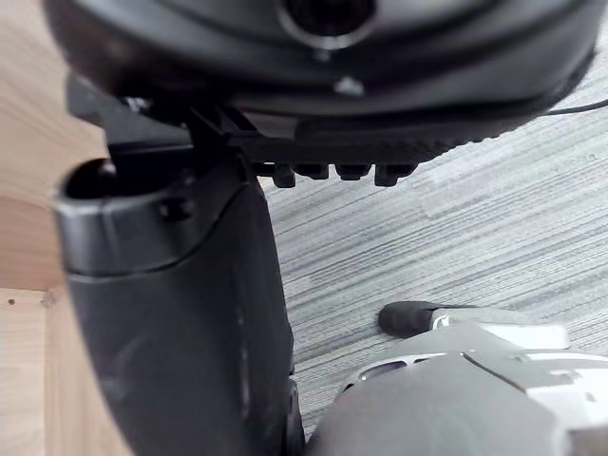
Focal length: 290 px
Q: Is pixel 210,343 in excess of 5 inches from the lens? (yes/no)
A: no
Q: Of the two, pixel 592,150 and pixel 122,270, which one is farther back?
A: pixel 592,150
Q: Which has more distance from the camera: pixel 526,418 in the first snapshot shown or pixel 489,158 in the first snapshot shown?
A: pixel 489,158 in the first snapshot shown
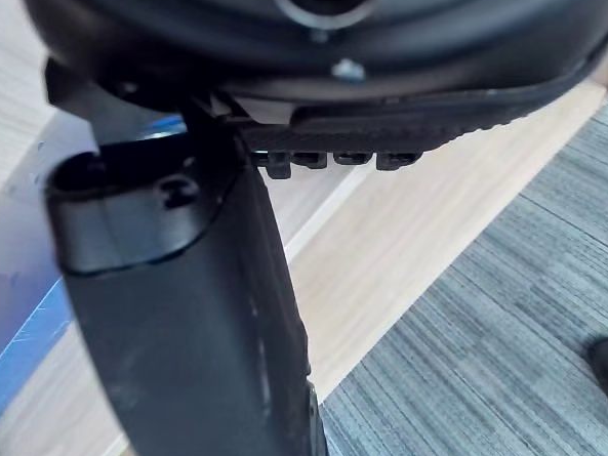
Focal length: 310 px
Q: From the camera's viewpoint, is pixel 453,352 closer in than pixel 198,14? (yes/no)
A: no
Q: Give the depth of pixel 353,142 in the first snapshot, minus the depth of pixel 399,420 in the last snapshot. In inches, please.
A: -18.9 inches
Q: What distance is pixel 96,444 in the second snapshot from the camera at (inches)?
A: 9.0 inches
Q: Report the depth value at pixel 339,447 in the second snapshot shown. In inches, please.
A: 22.6 inches
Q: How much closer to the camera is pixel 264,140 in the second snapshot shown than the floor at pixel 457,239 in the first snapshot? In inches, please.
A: 18.5 inches
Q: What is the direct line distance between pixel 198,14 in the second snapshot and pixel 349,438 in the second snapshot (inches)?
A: 26.8 inches
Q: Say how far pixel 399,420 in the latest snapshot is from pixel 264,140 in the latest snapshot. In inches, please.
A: 24.2 inches
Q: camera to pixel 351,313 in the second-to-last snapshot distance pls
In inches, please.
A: 22.3 inches
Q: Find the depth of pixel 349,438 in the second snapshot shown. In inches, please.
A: 22.5 inches
